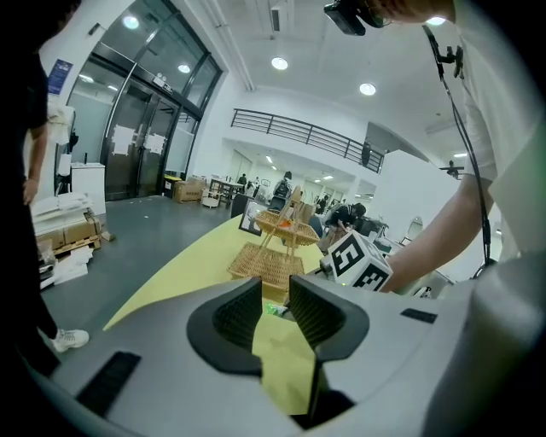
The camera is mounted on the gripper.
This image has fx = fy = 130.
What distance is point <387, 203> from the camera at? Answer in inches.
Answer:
127.3 in
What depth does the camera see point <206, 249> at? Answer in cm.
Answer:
49.4 cm
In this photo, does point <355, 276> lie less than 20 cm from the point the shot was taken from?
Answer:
Yes
